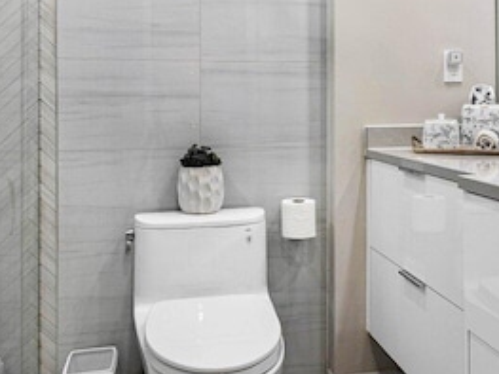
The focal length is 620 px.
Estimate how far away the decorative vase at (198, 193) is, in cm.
208.0
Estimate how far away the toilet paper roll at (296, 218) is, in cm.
217.6
